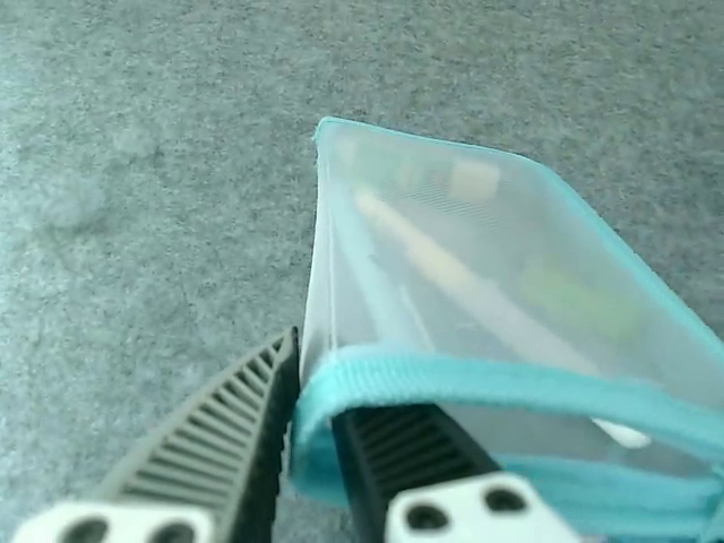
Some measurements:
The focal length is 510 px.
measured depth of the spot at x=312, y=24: 33.1 cm
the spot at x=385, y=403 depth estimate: 9.8 cm
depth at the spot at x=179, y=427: 9.3 cm
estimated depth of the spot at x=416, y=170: 25.9 cm
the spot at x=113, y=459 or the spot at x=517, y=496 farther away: the spot at x=113, y=459
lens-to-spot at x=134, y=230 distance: 25.2 cm
